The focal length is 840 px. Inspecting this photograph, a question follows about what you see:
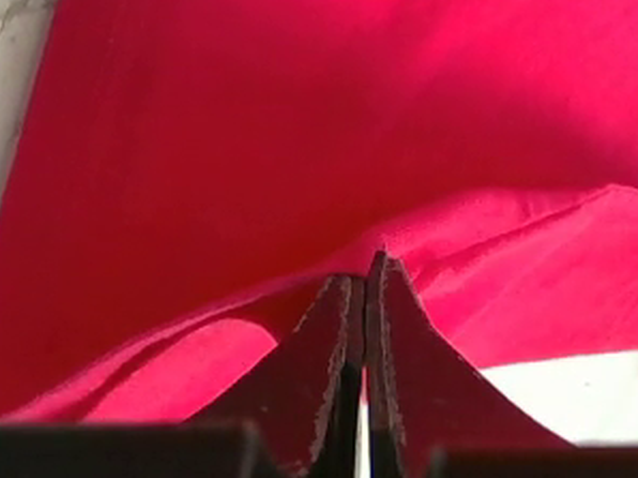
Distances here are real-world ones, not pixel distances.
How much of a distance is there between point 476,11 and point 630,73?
5.42 inches

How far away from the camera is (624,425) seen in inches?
27.45

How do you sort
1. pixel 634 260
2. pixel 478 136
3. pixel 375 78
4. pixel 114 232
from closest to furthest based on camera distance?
pixel 114 232 < pixel 375 78 < pixel 478 136 < pixel 634 260

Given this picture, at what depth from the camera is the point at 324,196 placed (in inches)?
10.17

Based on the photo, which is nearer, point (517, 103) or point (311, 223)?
point (311, 223)

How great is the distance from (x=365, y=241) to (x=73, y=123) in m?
0.12

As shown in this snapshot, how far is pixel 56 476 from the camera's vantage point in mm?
34

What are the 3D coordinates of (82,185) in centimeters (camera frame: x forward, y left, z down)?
(19.5, 5.4, -1.3)

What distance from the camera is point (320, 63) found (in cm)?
23.2

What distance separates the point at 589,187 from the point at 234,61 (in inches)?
9.11

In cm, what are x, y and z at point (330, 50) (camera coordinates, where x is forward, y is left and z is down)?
(23.2, -0.3, -5.3)

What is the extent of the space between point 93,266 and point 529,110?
0.19 meters

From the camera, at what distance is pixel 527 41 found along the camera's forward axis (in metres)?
0.30

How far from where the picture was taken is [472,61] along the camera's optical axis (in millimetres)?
281

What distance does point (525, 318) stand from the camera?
41.9 cm

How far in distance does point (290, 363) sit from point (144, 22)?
4.42 inches

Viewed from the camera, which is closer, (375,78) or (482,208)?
(375,78)

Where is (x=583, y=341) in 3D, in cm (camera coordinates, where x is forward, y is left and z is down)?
(49.1, -15.6, 6.0)

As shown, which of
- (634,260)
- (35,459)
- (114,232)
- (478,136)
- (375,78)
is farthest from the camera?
(634,260)

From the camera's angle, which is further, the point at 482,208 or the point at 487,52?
the point at 482,208

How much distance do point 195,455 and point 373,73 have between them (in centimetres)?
22.4

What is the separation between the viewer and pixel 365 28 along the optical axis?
0.782ft

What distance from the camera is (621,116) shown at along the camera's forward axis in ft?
1.27
